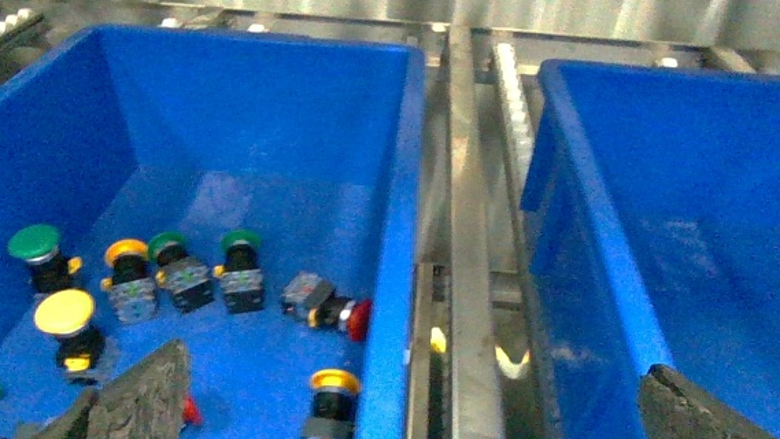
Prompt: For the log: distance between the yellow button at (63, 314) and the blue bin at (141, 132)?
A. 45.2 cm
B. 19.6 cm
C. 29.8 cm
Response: C.

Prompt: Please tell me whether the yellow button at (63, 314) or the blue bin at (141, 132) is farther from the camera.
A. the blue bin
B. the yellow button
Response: A.

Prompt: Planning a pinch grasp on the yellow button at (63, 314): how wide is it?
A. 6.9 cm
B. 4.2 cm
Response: B.

